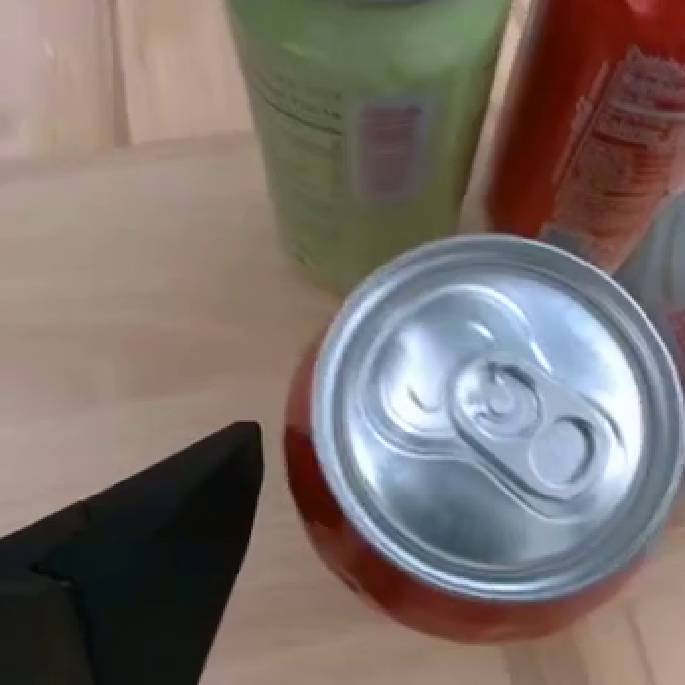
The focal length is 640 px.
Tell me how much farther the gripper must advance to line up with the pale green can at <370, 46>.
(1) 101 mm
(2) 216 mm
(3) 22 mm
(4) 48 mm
4
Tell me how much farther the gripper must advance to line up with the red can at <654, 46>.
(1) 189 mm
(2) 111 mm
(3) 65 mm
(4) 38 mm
3
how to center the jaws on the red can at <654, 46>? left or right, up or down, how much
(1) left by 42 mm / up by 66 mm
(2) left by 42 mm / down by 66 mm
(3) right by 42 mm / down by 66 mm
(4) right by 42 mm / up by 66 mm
4
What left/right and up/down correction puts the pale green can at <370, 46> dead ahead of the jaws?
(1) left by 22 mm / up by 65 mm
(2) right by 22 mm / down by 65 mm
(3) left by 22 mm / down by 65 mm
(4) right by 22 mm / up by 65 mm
1
